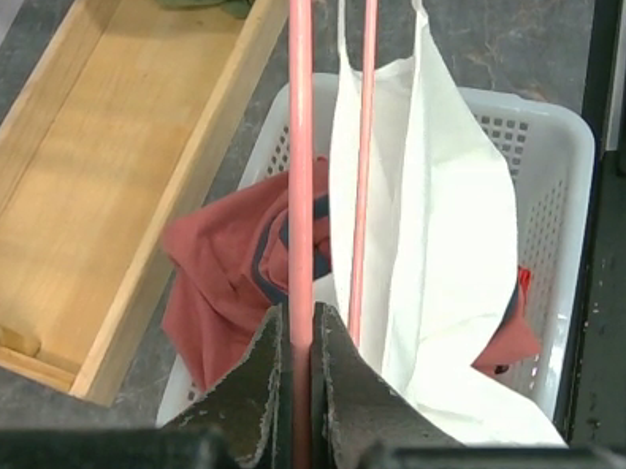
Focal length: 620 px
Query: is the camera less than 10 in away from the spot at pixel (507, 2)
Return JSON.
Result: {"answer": false}
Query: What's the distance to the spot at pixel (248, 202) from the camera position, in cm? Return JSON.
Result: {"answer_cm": 48.0}
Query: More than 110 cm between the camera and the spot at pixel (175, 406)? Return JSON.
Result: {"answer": false}
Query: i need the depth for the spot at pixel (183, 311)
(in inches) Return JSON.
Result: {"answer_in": 17.7}
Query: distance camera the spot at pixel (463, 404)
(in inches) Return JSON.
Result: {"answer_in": 15.5}
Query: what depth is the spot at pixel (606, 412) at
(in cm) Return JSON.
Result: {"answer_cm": 49.2}
